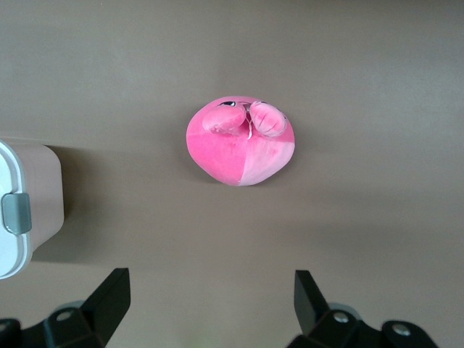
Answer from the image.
With respect to the gripper tips, the lateral displacement of the toy at pixel <239, 145> is 0.02 m to the right.
Straight-line range from the fingertips to the box at pixel <25, 210>: 0.43 m.
The up/down offset of the toy at pixel <239, 145> from the tool axis, in the end effector's frame, is 0.07 m up.
The fingertips would draw even with the toy at pixel <239, 145> after a forward move of 0.25 m.
